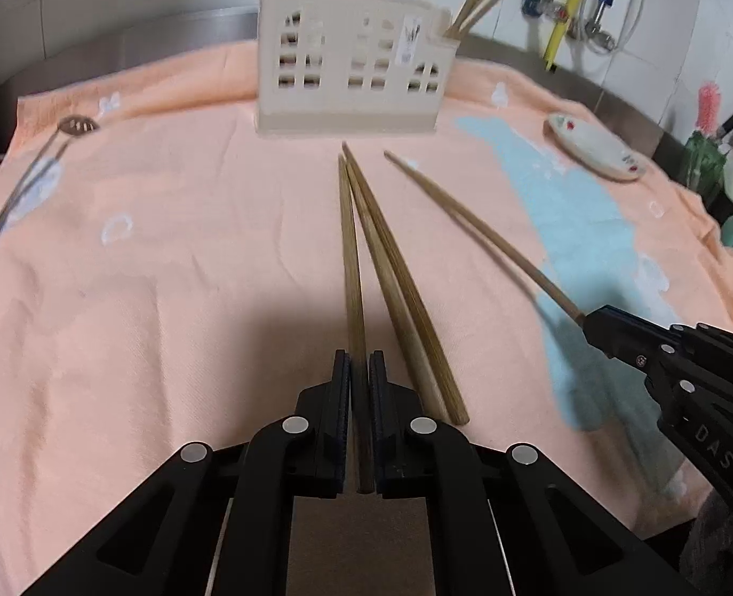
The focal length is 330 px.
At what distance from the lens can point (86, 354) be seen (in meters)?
0.117

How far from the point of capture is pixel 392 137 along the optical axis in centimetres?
29.8

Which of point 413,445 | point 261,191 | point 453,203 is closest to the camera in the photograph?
point 413,445

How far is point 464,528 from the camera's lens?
1.86 inches

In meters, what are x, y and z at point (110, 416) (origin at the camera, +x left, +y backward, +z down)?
(0.111, -0.105, 0.054)

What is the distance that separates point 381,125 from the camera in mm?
293

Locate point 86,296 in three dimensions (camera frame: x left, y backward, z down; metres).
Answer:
(0.156, -0.135, 0.002)

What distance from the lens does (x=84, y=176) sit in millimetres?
193

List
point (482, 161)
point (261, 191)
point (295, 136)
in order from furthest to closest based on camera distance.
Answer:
point (482, 161) → point (295, 136) → point (261, 191)

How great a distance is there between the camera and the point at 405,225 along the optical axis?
21.2 centimetres

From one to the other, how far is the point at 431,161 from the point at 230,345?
0.237 metres

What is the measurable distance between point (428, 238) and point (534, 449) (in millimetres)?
161

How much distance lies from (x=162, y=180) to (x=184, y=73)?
0.188m

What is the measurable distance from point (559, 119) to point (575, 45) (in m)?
0.181

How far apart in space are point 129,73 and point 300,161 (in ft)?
0.920

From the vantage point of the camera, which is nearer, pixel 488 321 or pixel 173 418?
pixel 173 418

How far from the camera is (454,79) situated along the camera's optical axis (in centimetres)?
38.4

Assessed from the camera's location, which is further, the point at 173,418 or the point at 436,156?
the point at 436,156

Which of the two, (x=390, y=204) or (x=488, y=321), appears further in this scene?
(x=390, y=204)

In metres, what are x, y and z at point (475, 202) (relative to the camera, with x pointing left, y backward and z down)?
(-0.088, -0.248, -0.076)

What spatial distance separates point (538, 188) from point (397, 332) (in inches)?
9.61

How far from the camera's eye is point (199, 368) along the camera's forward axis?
130 millimetres

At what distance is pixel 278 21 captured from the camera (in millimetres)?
184
